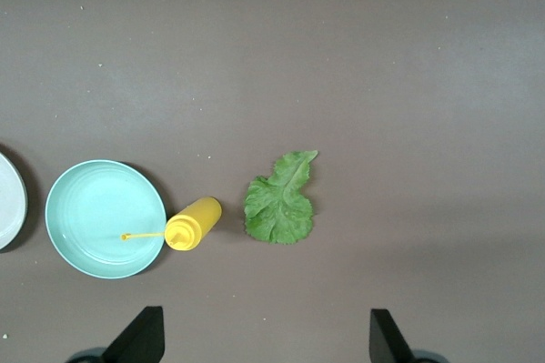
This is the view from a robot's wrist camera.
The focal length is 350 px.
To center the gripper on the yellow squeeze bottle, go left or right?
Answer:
Left
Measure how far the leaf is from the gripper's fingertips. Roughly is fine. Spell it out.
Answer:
Sixteen inches
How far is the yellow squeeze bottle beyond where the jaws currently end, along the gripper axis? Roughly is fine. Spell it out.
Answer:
Eleven inches
